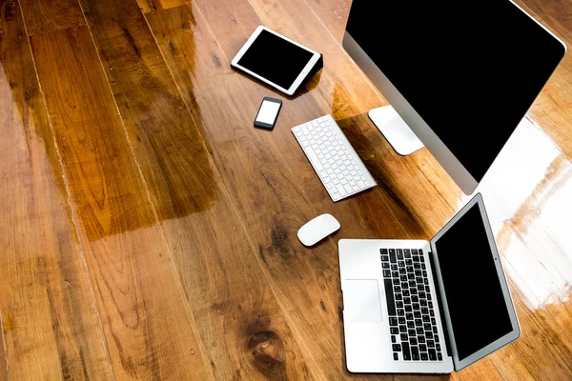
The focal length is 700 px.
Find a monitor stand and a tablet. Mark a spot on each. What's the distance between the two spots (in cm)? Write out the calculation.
Monitor stand: at (395, 130), depth ~ 191.0 cm
Tablet: at (275, 60), depth ~ 202.3 cm
Offset across the image ~ 38.9 cm
Depth offset = 202.3 - 191.0 = 11.3 cm
Total distance = sqrt(offset across the image**2 + depth offset**2) = sqrt(38.9**2 + 11.3**2) = 40.5 cm
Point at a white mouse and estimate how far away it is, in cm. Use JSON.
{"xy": [317, 229], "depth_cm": 175.3}
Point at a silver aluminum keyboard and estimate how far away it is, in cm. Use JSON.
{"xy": [333, 157], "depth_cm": 185.3}
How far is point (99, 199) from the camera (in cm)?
182.8
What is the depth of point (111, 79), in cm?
203.4
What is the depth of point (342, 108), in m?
1.966
